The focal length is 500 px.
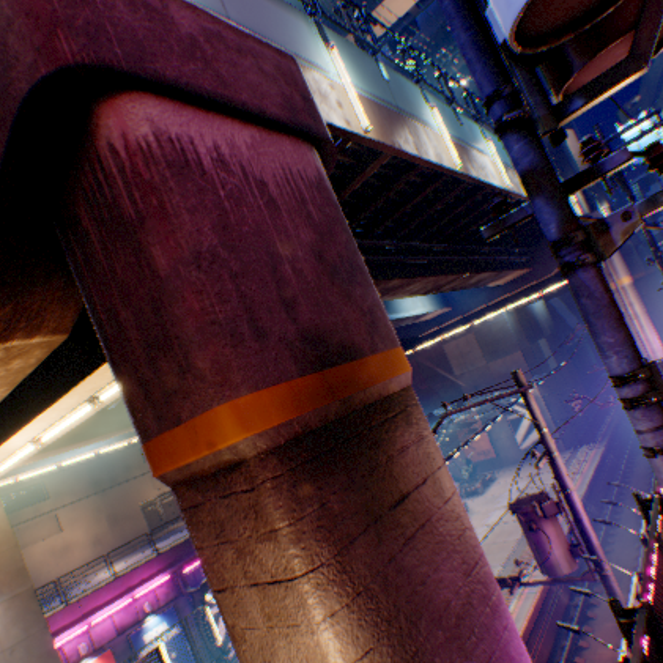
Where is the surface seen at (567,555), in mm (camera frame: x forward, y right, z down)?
(10772, 5067, 4861)

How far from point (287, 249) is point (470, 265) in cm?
1997

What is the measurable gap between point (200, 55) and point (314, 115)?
1864 mm

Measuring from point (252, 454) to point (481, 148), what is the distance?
54.1 feet

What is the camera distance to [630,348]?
3245mm

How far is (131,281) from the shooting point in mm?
4330

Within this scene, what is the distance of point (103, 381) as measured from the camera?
7157 mm

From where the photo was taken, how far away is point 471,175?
15.7 m

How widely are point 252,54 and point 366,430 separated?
458cm

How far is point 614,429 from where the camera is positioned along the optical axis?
147 ft

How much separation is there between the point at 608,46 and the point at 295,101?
3994 mm

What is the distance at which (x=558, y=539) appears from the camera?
10.8 metres

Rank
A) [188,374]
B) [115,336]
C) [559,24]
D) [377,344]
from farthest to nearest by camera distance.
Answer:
[377,344] → [115,336] → [188,374] → [559,24]

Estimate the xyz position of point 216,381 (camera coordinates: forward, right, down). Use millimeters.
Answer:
(3993, -937, 419)

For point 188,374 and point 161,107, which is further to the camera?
point 161,107

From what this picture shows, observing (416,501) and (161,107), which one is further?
(416,501)

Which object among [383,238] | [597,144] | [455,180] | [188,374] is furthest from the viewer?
[383,238]

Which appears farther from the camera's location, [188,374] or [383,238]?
[383,238]

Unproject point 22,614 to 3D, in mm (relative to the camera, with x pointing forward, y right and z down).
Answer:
(15627, -10594, 9714)

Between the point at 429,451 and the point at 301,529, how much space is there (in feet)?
7.95

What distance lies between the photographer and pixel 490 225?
12.4 ft

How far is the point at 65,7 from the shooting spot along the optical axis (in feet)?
13.7

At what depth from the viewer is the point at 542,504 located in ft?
35.2
